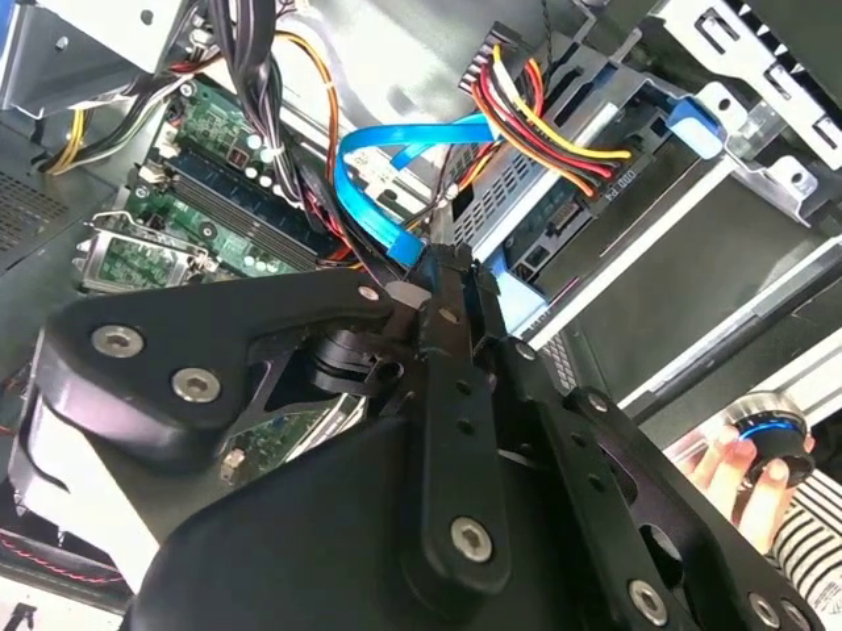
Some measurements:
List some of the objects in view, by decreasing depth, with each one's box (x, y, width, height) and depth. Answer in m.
- green motherboard: [89, 80, 237, 404]; 0.313 m
- black cable bundle: [32, 72, 146, 100]; 0.286 m
- black cable bundle: [208, 0, 93, 201]; 0.181 m

